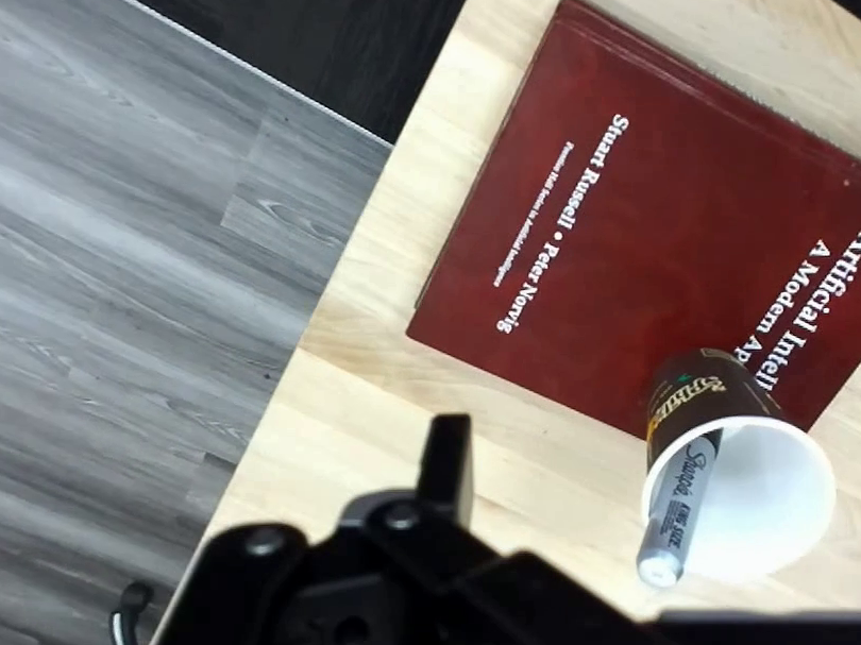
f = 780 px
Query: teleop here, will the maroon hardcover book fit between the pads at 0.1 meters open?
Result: nope
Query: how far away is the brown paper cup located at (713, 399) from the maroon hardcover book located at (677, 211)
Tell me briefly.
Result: About 0.105 meters, straight-line.
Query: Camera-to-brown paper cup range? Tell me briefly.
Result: Approximately 0.370 meters.
